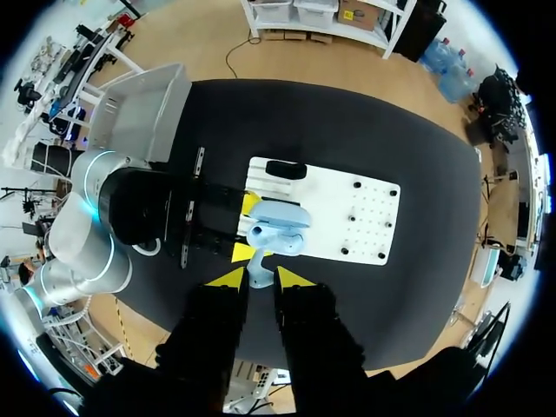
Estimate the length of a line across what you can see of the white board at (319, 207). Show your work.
Real span ~ 15.4 cm
Opposite edges: (310, 255), (327, 170)
Apparent span = sqrt((327 - 310)**2 + (255 - 170)**2) = 87 px
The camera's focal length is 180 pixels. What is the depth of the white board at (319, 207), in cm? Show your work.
Distance from the camera = focal length * real span / apparent span = 180 * 15.4 / 87 = 31.9 cm
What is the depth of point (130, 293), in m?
0.392
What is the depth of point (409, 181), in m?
0.291
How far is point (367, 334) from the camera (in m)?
0.295
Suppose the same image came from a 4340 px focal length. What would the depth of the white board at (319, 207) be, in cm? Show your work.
Distance from the camera = focal length * real span / apparent span = 4340 * 15.4 / 87 = 768.2 cm
